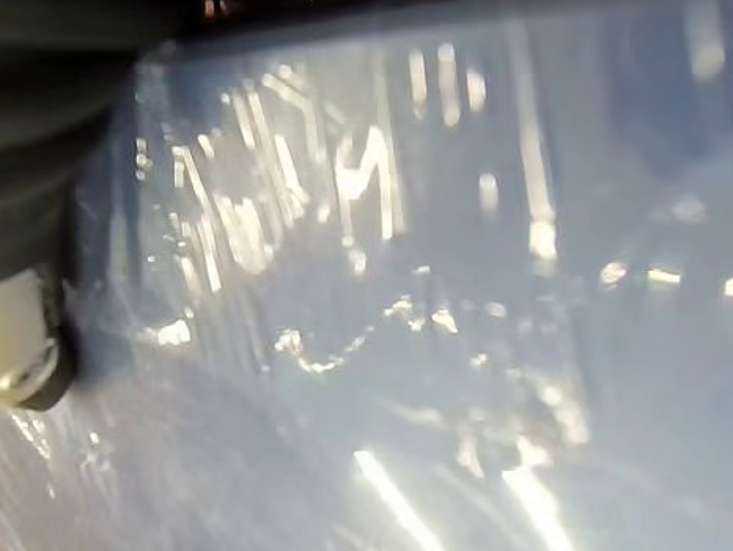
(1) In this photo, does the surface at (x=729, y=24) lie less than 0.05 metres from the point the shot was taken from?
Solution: nope
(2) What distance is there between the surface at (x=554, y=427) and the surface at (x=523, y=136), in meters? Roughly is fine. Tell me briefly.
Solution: About 0.06 metres.
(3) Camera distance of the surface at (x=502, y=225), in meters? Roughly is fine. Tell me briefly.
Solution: Close to 0.10 metres.
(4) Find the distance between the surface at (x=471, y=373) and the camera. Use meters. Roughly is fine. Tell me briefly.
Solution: 0.11 metres, roughly.
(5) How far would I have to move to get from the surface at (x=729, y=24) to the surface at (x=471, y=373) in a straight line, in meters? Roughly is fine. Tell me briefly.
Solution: About 0.08 metres apart.
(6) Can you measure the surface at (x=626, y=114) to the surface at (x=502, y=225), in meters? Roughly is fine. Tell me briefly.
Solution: Best guess: 0.03 metres.
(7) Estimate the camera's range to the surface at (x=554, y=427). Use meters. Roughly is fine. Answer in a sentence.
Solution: The camera is 0.11 metres from the surface at (x=554, y=427).
